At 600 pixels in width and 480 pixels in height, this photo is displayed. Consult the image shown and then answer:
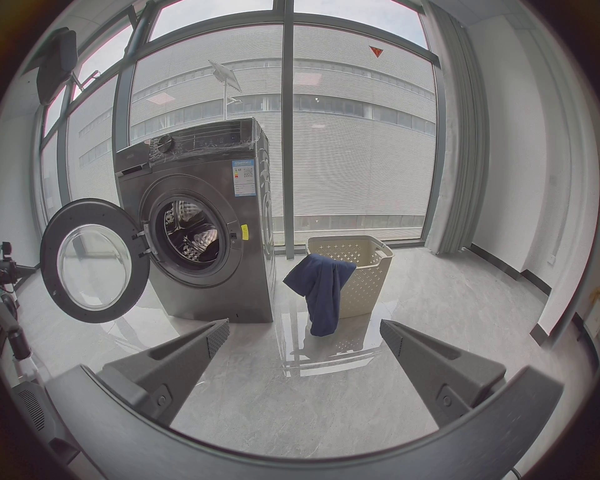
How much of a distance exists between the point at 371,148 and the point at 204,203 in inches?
50.61

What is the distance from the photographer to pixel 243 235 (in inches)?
20.71

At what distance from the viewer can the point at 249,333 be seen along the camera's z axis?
0.667 meters

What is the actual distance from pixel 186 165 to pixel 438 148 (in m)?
1.979

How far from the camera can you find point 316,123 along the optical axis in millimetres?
1052

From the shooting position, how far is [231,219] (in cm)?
50.9

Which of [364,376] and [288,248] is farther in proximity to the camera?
[288,248]

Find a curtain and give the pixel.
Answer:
[459, 157]

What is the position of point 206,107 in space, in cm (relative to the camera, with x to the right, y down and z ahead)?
(-68.1, -94.8, 86.2)

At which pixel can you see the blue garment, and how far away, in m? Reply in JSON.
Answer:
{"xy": [322, 290], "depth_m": 0.576}

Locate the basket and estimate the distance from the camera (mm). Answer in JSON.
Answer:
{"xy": [360, 268], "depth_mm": 618}

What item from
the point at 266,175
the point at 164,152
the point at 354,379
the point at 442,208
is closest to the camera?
the point at 164,152

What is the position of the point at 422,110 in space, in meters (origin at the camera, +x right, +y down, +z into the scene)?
(1.124, -1.193, 1.015)

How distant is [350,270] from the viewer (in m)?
0.602

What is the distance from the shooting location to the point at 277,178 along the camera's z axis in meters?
1.123

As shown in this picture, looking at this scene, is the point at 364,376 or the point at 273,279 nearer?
the point at 364,376

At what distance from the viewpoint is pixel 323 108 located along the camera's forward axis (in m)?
1.006

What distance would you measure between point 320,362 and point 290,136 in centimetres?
124.0

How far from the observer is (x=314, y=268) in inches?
23.01

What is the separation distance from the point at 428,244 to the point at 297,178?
4.642 ft
